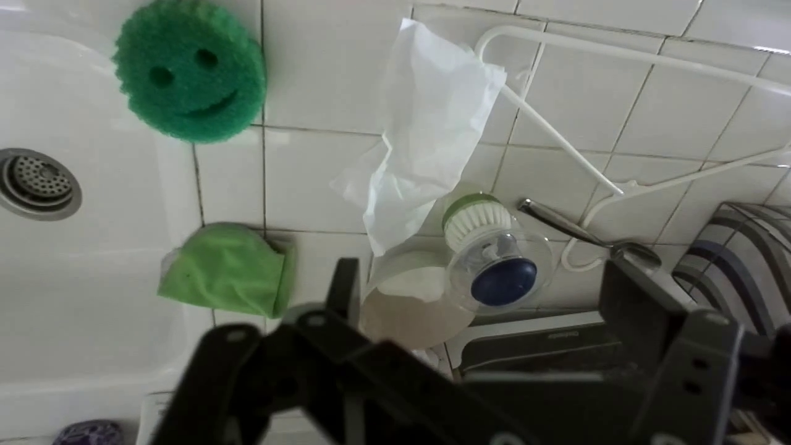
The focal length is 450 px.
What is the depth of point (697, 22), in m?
0.384
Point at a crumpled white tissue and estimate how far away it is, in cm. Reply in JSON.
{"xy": [426, 136], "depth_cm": 39.1}
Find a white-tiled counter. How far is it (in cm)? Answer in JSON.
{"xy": [315, 180], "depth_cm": 42.5}
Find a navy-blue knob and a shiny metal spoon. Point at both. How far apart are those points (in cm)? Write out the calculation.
Navy-blue knob: pixel (503, 282), depth ≈ 37.3 cm
Shiny metal spoon: pixel (565, 225), depth ≈ 49.0 cm
Gap across the image ≈ 10.5 cm
Depth gap = 49.0 - 37.3 = 11.7 cm
Total distance = sqrt(gap across the image^2 + depth gap^2) = sqrt(10.5^2 + 11.7^2) = 15.7 cm
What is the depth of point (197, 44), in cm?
30.4
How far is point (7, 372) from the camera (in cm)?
55.8
